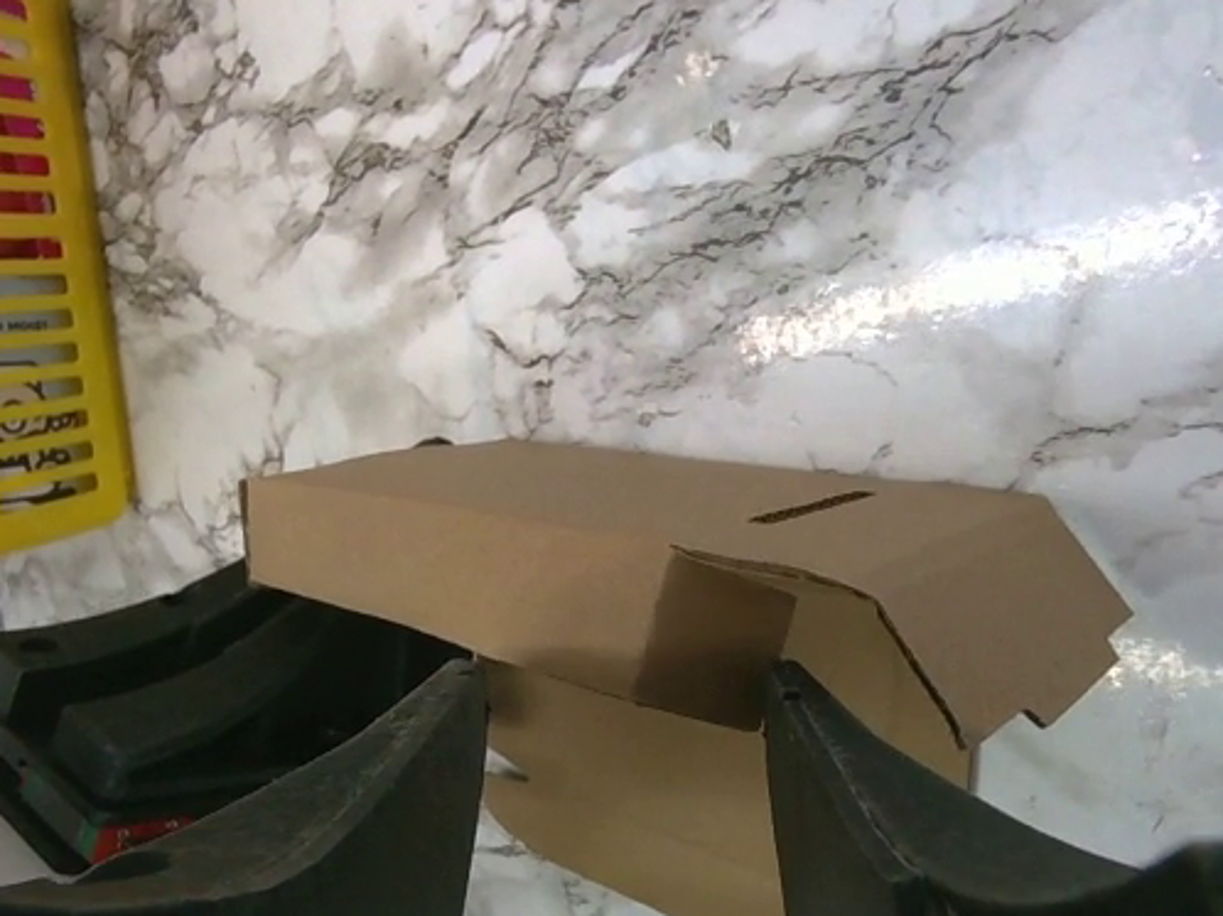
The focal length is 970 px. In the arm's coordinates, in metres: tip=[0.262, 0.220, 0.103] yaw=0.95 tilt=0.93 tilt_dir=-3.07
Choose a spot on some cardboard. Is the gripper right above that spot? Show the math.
Cardboard: pixel (632, 588)
Going straight down, the gripper lands at: (633, 678)
Gap right in the picture ~ -0.002 m
Gap up in the picture ~ 0.013 m
Picture right, in the arm's axes = (cos(yaw), sin(yaw)) = (cos(0.95), sin(0.95)) = (0.582, 0.813)
Picture up, in the arm's axes = (-sin(yaw), cos(yaw)) = (-0.813, 0.582)
Move = gap right * picture right + gap up * picture up = -0.002 * (0.582, 0.813) + 0.013 * (-0.813, 0.582) = (-0.012, 0.006) m
New position = tip + move = (0.262, 0.220) + (-0.012, 0.006) = (0.250, 0.226) m
Length of the move = sqrt((-0.012)**2 + 0.006**2) = 0.013 m
Lined up (within 0.02 m)? 0.013 < 0.02, so yes
